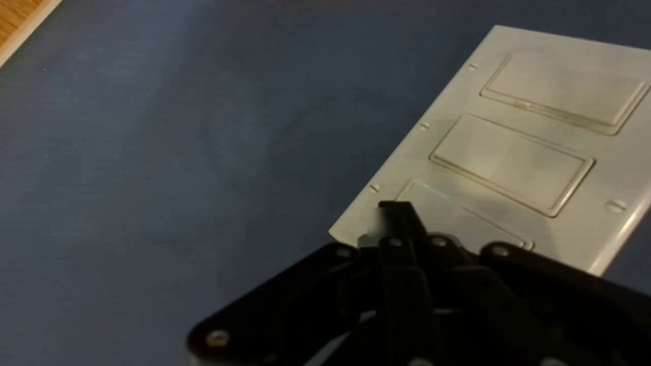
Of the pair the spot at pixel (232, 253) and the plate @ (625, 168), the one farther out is the spot at pixel (232, 253).
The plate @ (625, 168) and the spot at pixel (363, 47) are 19cm apart.
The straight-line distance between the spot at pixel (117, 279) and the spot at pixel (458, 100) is 28cm.
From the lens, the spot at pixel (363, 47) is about 28cm away.
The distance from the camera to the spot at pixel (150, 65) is 46cm.
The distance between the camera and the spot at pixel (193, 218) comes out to 28cm.
